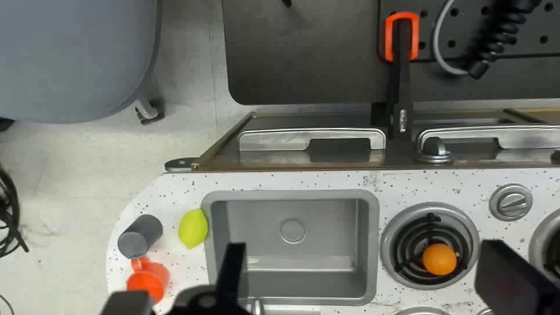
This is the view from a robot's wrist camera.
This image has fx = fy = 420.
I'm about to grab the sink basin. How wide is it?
My estimate is 25.2 centimeters.
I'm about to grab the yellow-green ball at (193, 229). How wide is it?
My estimate is 4.2 centimeters.
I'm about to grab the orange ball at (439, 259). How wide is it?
My estimate is 4.7 centimeters.
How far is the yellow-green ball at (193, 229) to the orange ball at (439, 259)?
They're about 34.0 centimeters apart.
